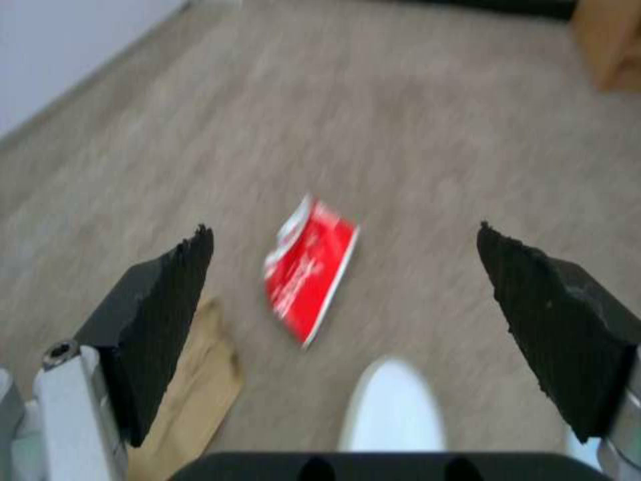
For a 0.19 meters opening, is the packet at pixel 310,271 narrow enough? Yes.
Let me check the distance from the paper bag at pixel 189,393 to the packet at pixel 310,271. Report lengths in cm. 17.4 centimeters.
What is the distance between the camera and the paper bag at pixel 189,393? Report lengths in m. 0.326 meters.
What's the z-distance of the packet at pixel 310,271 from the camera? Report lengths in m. 0.420 meters.
